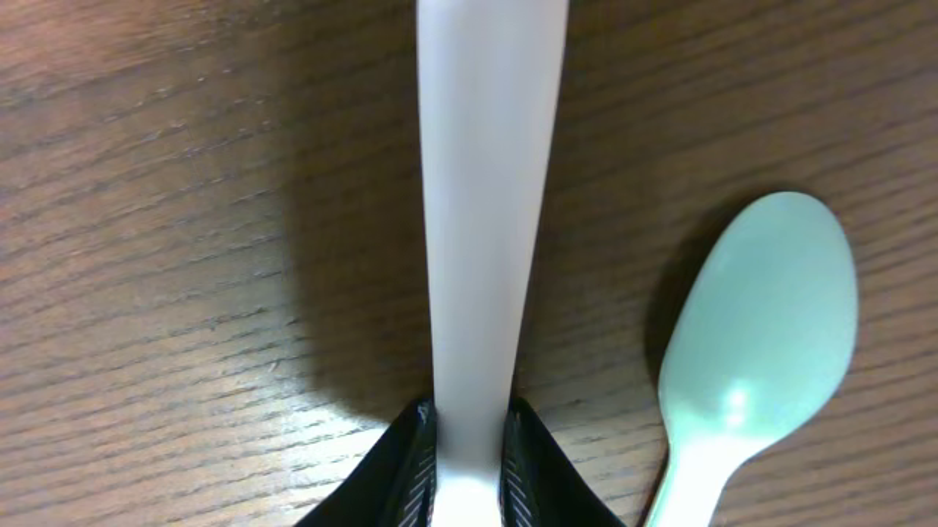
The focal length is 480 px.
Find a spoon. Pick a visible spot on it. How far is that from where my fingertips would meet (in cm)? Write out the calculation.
Where the fingertips would meet: at (463, 436), depth: about 9.5 cm
Spoon: at (759, 346), depth: about 8.7 cm
Forward = object depth - fingertip depth = 8.7 - 9.5 = -0.8 cm
Right of the fingertips: about 5.5 cm
Down from the fingertips: about -1.9 cm
Total distance = sqrt(forward^2 + right^2 + down^2) = sqrt((-0.8)^2 + 5.5^2 + (-1.9)^2) = 5.9 cm
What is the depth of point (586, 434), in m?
0.099
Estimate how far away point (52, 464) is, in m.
0.100
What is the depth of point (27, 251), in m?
0.086
